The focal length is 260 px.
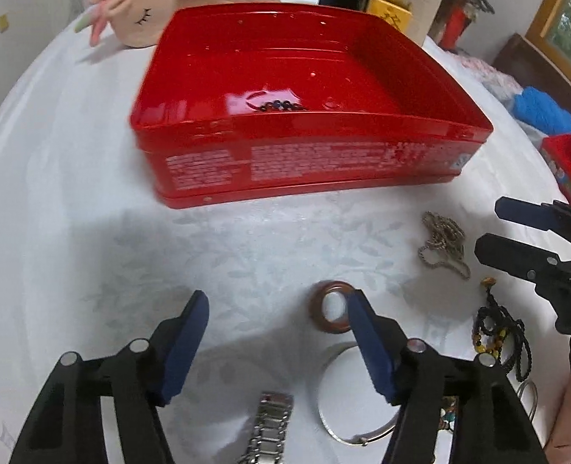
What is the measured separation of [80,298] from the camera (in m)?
0.121

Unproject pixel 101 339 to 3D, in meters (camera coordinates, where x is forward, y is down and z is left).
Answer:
(0.114, 0.063, 0.107)

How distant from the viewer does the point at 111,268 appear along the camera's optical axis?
133 mm

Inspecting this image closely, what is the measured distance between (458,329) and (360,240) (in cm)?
9.7

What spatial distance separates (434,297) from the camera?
5.88 inches

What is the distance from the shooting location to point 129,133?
0.182 meters

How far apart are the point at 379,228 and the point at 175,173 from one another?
0.131m

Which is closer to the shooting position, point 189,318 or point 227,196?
point 189,318

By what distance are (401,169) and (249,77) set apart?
177mm

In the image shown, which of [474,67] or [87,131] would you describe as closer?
[87,131]

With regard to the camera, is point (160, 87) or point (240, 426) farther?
point (160, 87)

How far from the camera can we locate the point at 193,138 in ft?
0.359

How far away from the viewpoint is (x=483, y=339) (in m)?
0.138

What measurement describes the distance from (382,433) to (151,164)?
0.643 feet

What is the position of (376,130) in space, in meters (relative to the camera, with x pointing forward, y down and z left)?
(0.128, -0.055, -0.050)

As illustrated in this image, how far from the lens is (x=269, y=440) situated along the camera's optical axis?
0.098m

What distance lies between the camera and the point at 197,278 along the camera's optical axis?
0.455 feet
